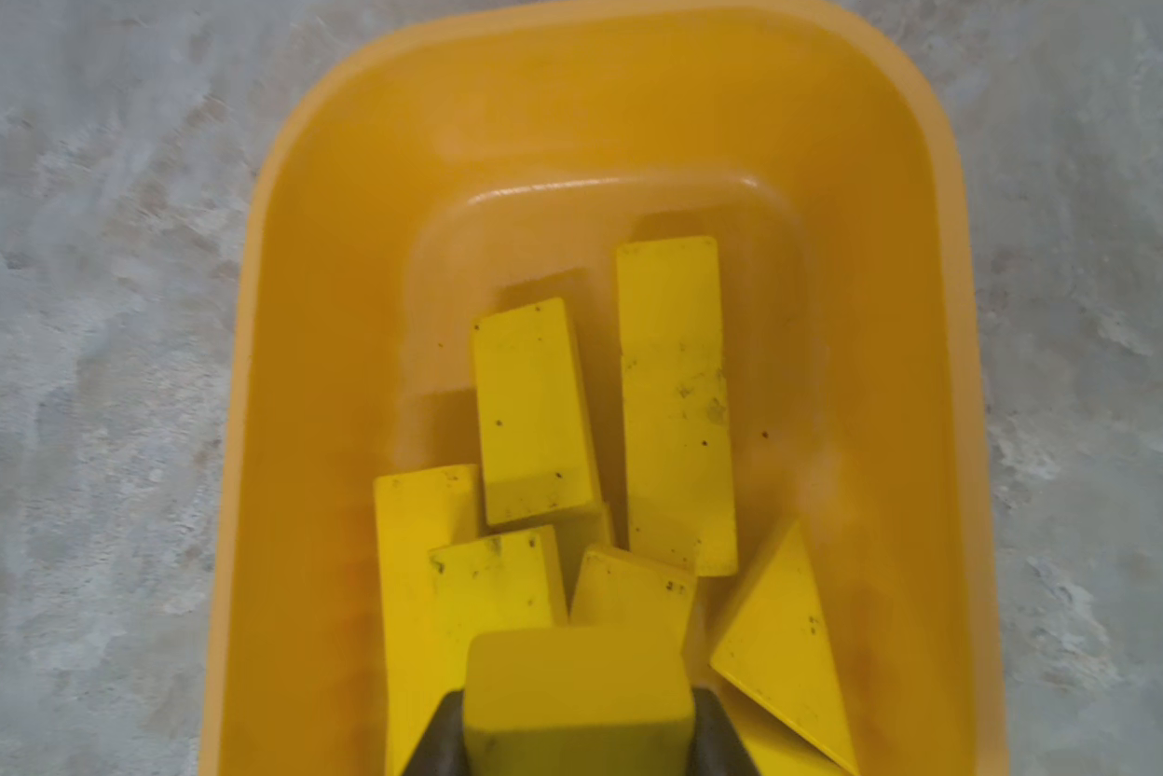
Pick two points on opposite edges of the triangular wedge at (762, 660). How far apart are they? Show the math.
Physical size ≈ 2.8 cm
Opposite edges: (716, 671), (830, 645)
Size in pixels = √((830 - 716)² + (671 - 645)²) = 117 px
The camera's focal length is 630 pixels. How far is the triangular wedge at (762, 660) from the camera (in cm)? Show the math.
Depth = focal length × physical size / size in pixels = 630 × 2.8 / 117 = 15.1 cm
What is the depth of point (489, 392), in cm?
18.6
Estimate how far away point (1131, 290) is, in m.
0.18
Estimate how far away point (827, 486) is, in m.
0.18
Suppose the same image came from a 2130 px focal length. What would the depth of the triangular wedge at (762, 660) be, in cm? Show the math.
Depth = focal length × physical size / size in pixels = 2130 × 2.8 / 117 = 51.0 cm
